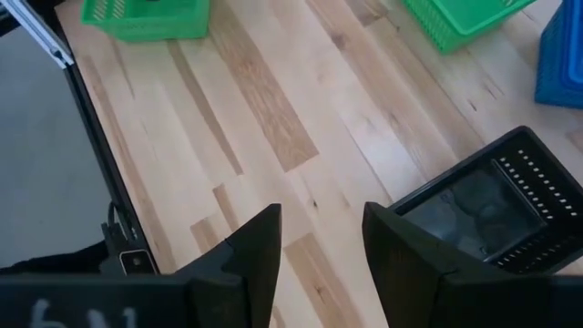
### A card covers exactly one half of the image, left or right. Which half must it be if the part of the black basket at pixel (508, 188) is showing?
left

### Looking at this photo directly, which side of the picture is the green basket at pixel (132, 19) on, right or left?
left

